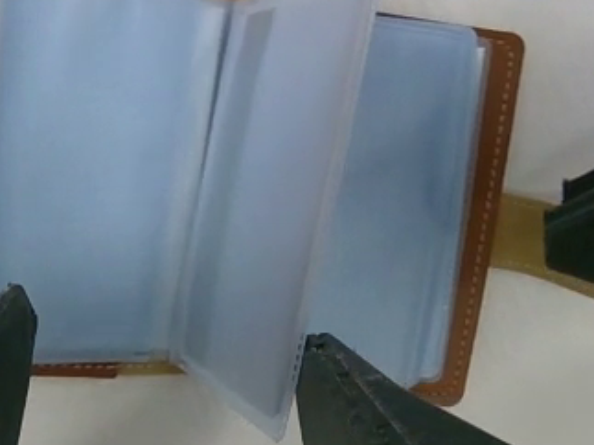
the surface at (308, 232) depth (from camera): 15 cm
distance from the surface at (140, 388) to the surface at (177, 300): 3 cm
measured depth of the surface at (212, 322): 17 cm
